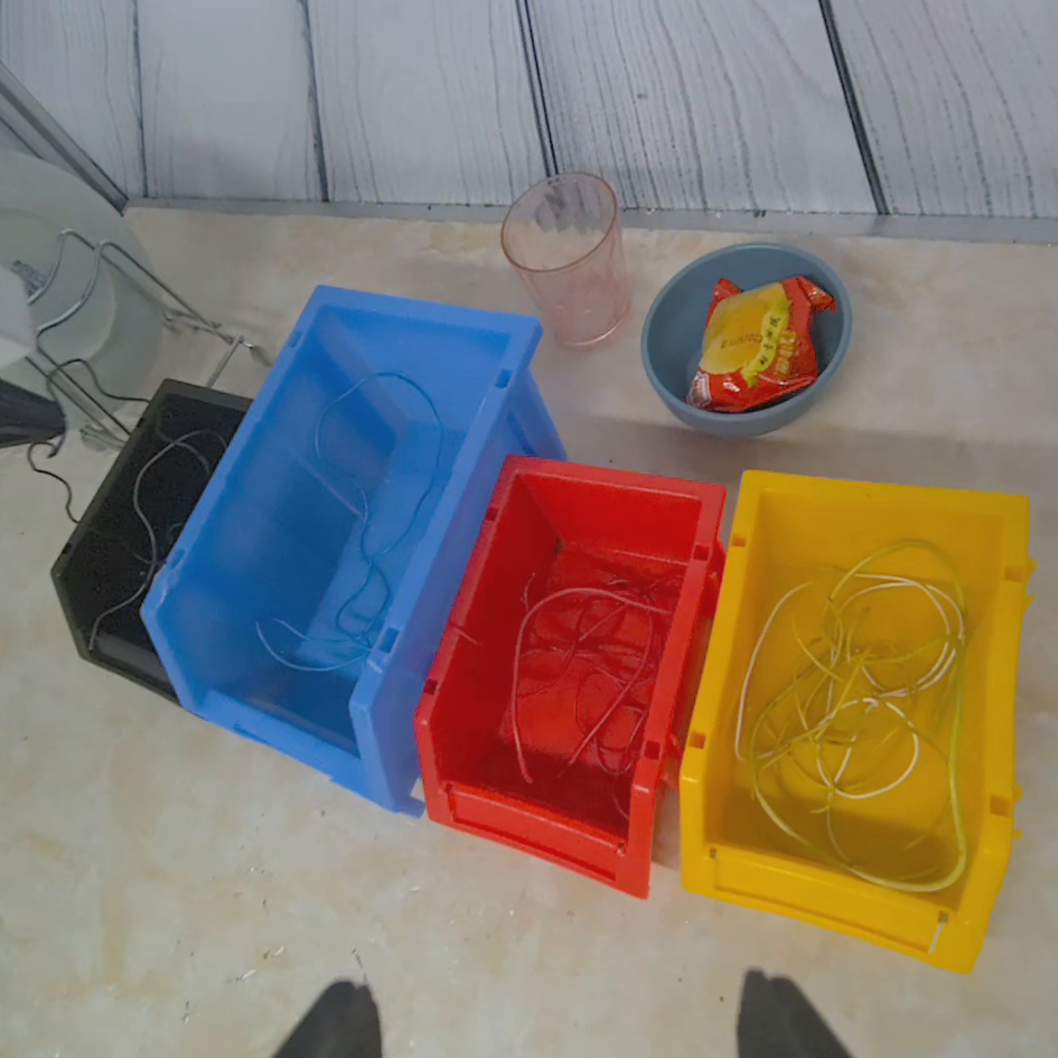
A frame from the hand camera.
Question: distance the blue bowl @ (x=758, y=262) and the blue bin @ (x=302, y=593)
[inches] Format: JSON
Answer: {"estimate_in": 13}

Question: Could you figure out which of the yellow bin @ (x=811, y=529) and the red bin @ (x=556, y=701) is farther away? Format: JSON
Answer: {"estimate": "red bin"}

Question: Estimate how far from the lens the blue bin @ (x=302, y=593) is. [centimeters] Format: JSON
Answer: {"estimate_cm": 47}

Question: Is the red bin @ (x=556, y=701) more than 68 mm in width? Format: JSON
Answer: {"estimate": true}

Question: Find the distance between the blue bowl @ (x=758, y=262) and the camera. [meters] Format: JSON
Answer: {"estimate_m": 0.45}

